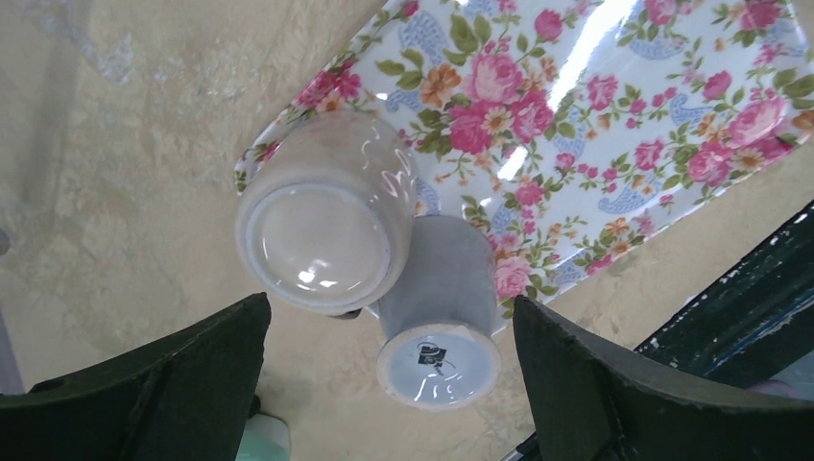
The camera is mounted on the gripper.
[request] The grey mug's position minus the fingertip position, in camera axes x right, y down, z forward, units of cm: what is it?
[reply] (2.2, 0.1, 8.1)
[request] Relative to the gripper's fingertips, what are the x, y and z of the smaller cup? Camera axes x right, y down, z forward; units cm.
[reply] (2.3, 1.7, 5.6)
